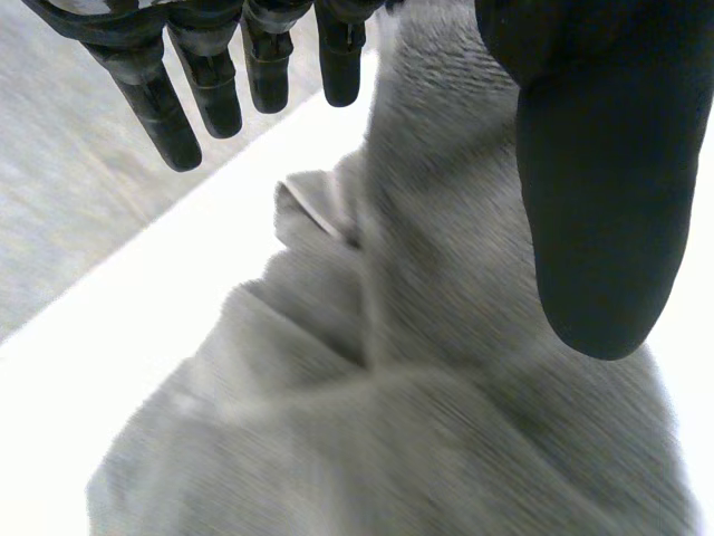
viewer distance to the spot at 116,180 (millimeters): 696
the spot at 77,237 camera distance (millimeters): 676
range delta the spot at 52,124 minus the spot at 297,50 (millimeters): -206
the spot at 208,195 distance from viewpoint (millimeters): 705
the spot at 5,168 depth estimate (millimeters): 610
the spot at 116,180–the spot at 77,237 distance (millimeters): 107
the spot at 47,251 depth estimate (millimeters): 655
